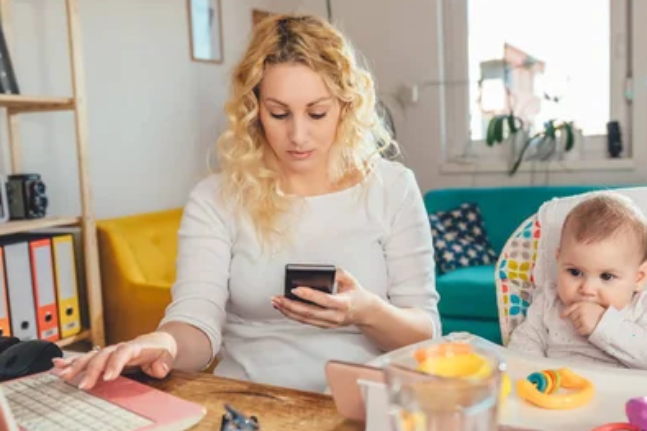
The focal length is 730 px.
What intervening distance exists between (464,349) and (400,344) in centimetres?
62

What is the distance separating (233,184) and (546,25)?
2844mm

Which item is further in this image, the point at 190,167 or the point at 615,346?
the point at 190,167

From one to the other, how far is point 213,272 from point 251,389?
0.45m

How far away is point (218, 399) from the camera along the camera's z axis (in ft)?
3.13

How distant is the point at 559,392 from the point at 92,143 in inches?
90.0

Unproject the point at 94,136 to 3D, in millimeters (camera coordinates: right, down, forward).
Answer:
(-882, -303, 2901)

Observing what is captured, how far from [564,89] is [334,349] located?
9.24ft

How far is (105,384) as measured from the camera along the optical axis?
39.1 inches

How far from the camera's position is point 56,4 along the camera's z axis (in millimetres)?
2710

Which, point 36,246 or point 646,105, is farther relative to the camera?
point 646,105

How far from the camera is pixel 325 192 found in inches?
58.7

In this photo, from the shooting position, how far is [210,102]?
3.54m

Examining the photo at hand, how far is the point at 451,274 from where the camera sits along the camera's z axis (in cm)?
315

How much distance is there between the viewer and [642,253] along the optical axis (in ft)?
4.34

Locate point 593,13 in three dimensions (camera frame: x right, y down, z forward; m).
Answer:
(1.38, -1.03, 3.65)

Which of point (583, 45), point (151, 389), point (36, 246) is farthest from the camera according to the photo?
point (583, 45)

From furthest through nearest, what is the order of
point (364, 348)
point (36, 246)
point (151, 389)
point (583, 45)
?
point (583, 45), point (36, 246), point (364, 348), point (151, 389)

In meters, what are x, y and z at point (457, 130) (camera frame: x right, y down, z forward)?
(0.75, -0.47, 4.02)

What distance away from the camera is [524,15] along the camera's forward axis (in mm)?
3827

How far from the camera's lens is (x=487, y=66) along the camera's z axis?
390cm

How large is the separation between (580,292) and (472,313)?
5.57 ft

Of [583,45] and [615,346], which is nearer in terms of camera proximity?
[615,346]
